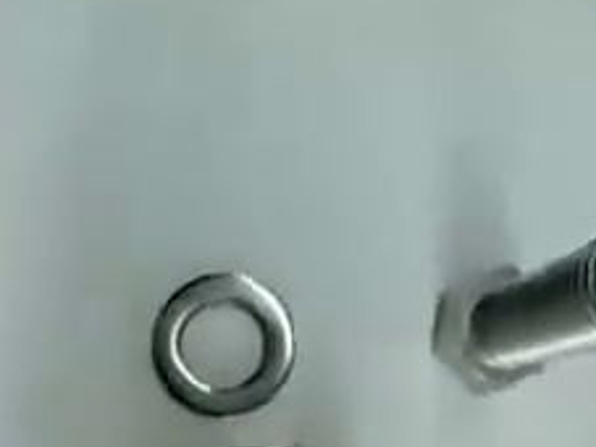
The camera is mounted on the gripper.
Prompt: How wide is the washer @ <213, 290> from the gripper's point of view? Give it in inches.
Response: About 1.4 inches

